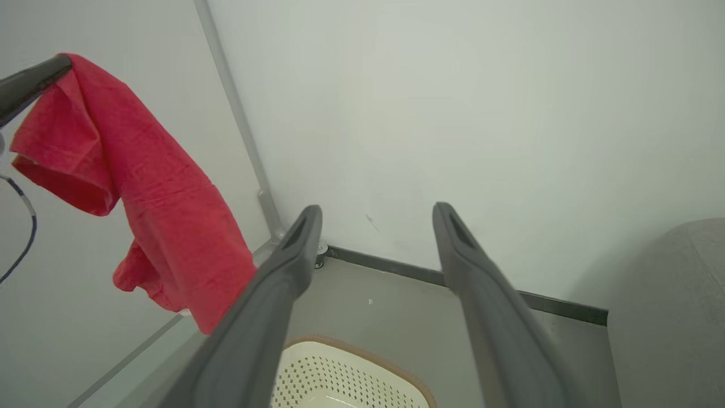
Euclidean distance the spot at x=113, y=30 to the spot at x=534, y=66 (cm) = 73.3
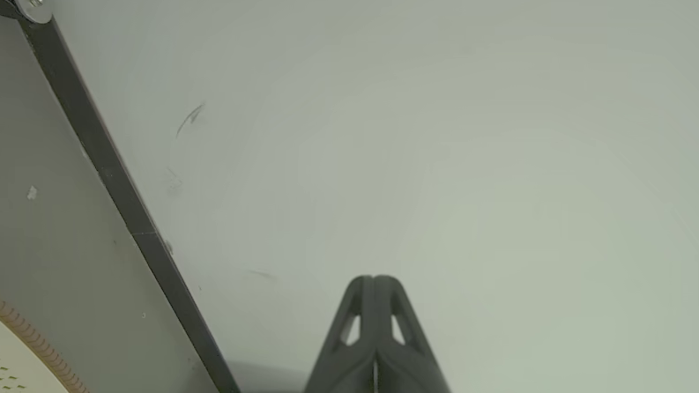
Euclidean distance the spot at x=673, y=21 to the spot at x=478, y=111 (cm) = 22.8
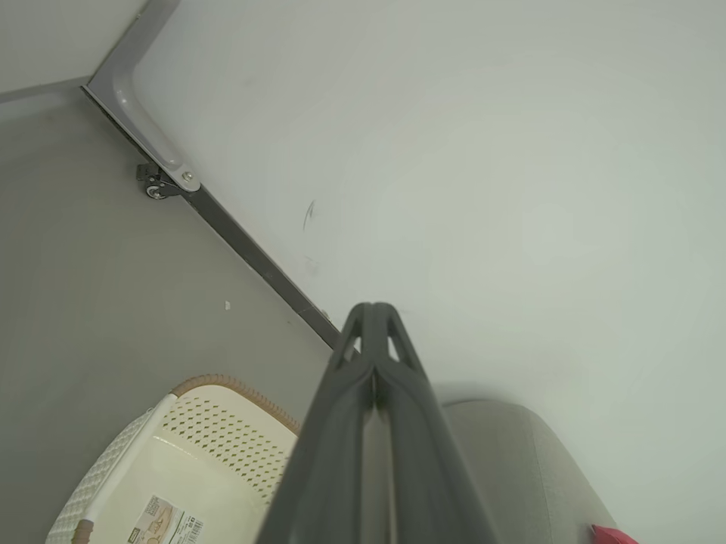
Euclidean distance the spot at x=104, y=270 to the spot at x=476, y=135 (cm) = 54.7
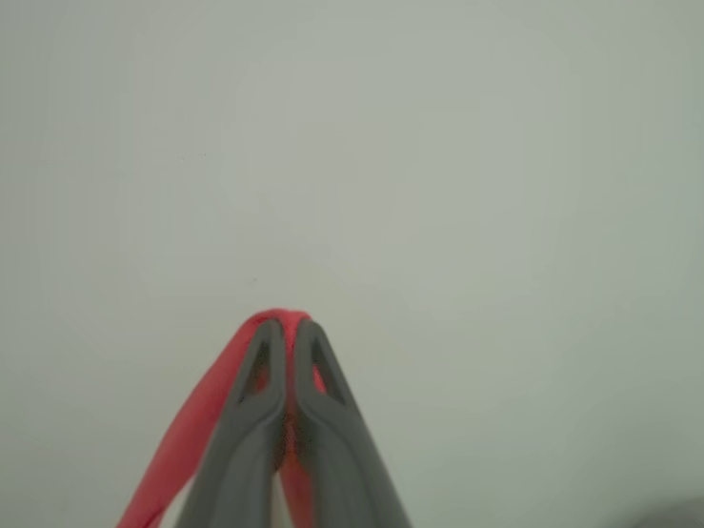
Euclidean distance the spot at x=545, y=385 to the spot at x=117, y=160 (cm) = 54.5
